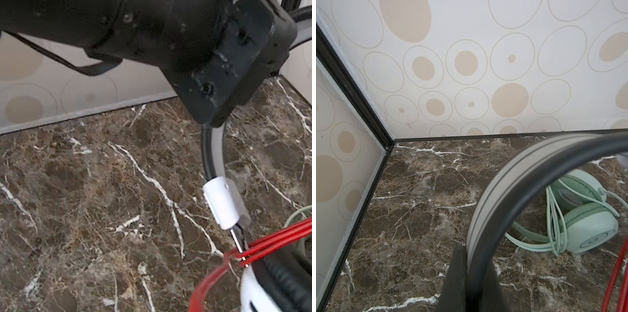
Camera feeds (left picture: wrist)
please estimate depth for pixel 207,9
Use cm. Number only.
16.0
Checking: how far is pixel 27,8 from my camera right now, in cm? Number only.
13.2
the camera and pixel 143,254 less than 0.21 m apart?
No
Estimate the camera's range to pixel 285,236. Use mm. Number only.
207
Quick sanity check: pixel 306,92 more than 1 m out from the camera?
No
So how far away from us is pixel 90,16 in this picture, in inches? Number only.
5.5
